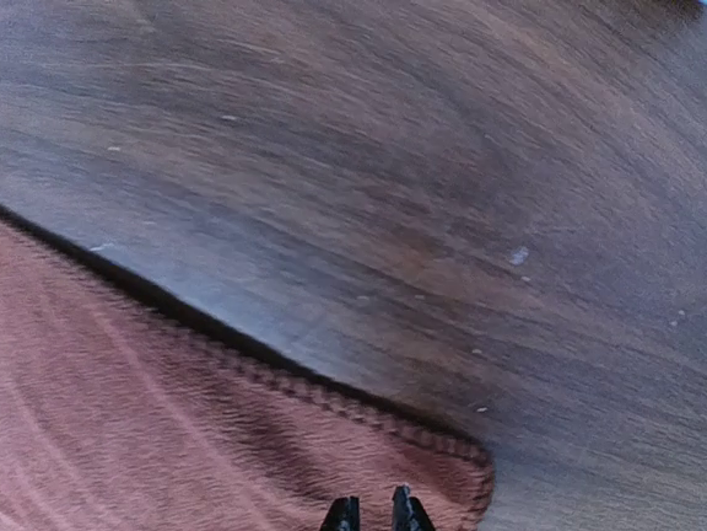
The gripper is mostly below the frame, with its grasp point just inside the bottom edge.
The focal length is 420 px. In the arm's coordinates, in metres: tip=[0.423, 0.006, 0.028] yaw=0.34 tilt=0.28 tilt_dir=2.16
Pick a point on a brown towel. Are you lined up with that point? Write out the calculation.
Brown towel: pixel (147, 457)
Going straight down, the gripper lands at: (381, 481)
Offset right in the image: about -0.077 m
Offset up in the image: about -0.001 m
Image right, in the arm's axes = (cos(yaw), sin(yaw)) = (cos(0.34), sin(0.34)) = (0.943, 0.333)
Image up, in the arm's axes = (-sin(yaw), cos(yaw)) = (-0.333, 0.943)
Move = offset right * image right + offset up * image up = -0.077 * (0.943, 0.333) + (-0.001) * (-0.333, 0.943) = (-0.072, -0.027) m
Goal = tip + move = (0.423, 0.006) + (-0.072, -0.027) = (0.351, -0.021) m
Length of the move = sqrt((-0.072)^2 + (-0.027)^2) = 0.077 m
Lined up (within 0.02 m)? 0.077 >= 0.02, so no
